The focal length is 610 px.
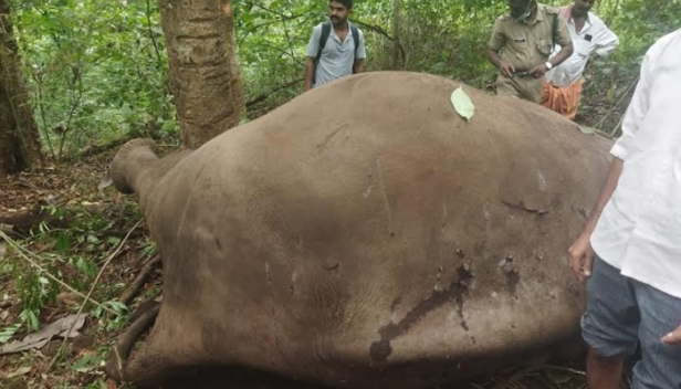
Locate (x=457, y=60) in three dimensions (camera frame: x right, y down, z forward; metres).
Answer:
(1.46, -1.68, 7.64)

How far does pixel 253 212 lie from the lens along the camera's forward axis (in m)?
2.33

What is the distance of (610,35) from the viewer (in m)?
5.13

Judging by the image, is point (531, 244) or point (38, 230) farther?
point (38, 230)

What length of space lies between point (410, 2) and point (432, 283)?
6168 millimetres

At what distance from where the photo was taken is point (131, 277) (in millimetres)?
3756

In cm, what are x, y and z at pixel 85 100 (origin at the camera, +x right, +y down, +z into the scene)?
(-287, -106, 687)

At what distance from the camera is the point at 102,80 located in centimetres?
712

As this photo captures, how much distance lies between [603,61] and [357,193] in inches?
226

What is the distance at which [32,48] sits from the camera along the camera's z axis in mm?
6945

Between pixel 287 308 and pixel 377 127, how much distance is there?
77 cm

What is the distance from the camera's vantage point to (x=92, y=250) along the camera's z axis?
13.3 ft

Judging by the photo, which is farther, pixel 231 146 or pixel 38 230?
pixel 38 230

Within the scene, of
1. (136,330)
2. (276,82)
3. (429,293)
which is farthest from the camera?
(276,82)

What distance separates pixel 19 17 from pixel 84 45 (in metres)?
0.63

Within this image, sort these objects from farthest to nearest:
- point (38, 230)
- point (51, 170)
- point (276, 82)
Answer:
point (276, 82), point (51, 170), point (38, 230)

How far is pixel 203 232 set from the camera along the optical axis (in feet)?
7.97

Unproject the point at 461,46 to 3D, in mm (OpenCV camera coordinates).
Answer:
(1522, -1856, 7680)

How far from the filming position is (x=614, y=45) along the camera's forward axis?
5.15m

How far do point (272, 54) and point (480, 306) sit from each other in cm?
629

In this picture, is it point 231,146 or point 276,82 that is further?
point 276,82

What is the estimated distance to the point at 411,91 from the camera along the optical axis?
97.7 inches

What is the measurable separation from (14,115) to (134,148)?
2752 millimetres
